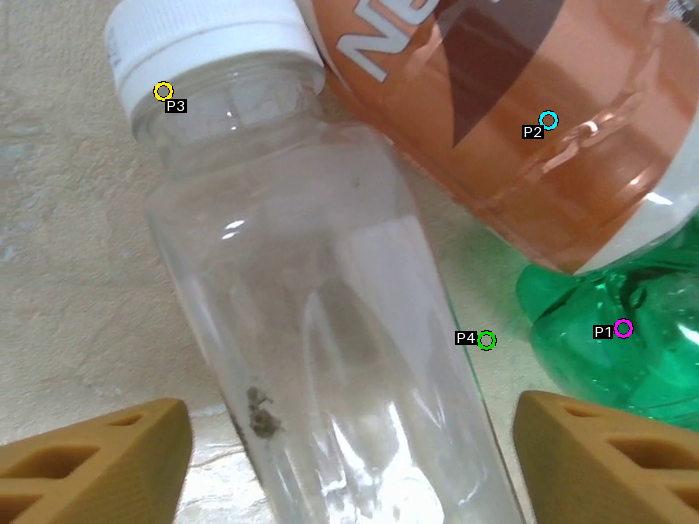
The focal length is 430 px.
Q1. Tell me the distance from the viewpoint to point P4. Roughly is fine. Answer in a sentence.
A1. Point P4 appears at a camera distance of 14 centimeters.

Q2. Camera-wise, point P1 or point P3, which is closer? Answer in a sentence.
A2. In this photo, of point P1 and point P3, the one closer to the camera is point P3.

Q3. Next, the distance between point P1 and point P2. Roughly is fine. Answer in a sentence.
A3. Taking depth into account, point P1 and point P2 are 5 centimeters apart.

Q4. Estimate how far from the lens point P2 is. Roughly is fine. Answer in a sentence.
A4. Measured from the camera, point P2 is 8 centimeters away.

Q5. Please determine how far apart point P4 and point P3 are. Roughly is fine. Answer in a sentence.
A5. The distance separating point P4 and point P3 is roughly 12 centimeters.

